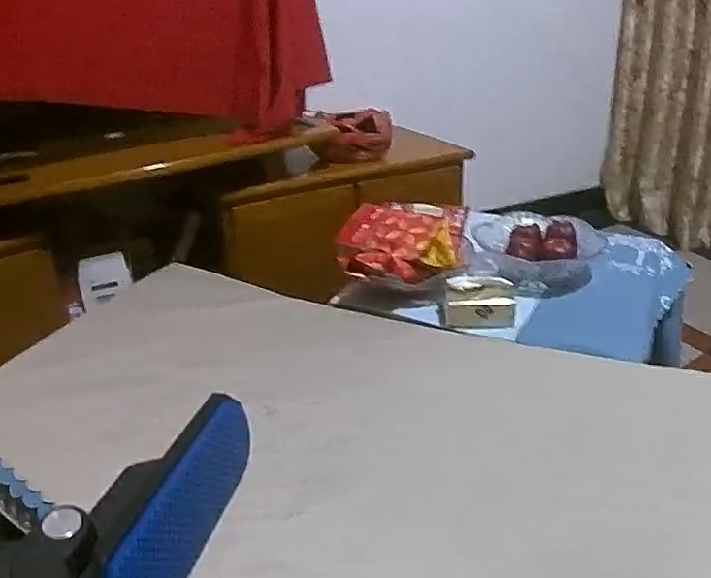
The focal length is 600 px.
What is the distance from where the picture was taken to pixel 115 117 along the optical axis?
4.921ft

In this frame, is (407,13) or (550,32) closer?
(407,13)

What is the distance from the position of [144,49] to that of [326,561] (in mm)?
1327

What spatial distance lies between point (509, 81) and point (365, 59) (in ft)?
2.34

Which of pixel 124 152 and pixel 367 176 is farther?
pixel 367 176

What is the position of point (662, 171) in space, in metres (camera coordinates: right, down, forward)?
(1.455, -0.560, 2.547)

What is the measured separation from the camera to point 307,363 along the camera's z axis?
0.96 metres

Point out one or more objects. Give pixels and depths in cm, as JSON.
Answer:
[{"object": "red-draped TV", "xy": [101, 39], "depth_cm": 136.1}, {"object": "beige cloth", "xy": [450, 504], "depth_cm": 65.9}]

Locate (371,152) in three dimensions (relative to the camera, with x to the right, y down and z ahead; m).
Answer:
(0.041, -0.412, 1.788)

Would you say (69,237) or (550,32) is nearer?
(69,237)

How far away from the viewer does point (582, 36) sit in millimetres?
2476

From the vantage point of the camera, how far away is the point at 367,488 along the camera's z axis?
2.285ft

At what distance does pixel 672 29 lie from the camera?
2.28 meters

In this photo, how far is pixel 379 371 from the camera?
92.3cm

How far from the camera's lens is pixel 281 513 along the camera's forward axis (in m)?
0.67

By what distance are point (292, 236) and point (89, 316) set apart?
690mm

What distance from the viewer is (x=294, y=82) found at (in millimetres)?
1548

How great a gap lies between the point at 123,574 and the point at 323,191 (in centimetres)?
164.2
